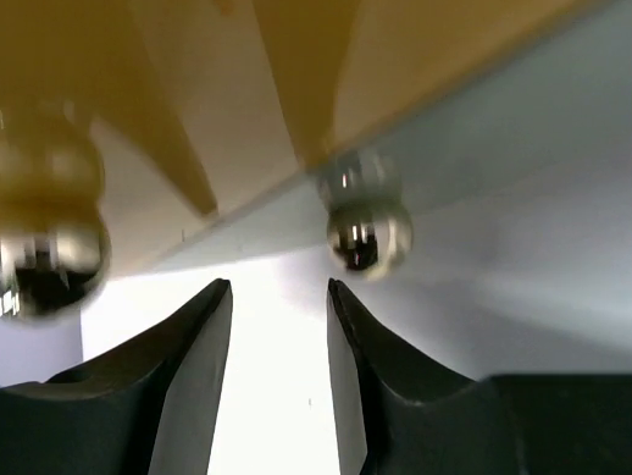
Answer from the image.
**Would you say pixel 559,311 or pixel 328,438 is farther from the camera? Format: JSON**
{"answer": "pixel 328,438"}

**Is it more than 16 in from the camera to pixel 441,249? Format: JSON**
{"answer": false}

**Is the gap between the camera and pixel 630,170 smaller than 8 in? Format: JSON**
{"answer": true}

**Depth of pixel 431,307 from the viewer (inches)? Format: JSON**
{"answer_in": 7.2}

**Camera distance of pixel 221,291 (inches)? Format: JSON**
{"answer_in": 5.2}

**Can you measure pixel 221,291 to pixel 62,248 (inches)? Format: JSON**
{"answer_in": 2.4}

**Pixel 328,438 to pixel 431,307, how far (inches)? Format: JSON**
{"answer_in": 3.9}

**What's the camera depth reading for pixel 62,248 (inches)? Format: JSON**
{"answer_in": 3.0}

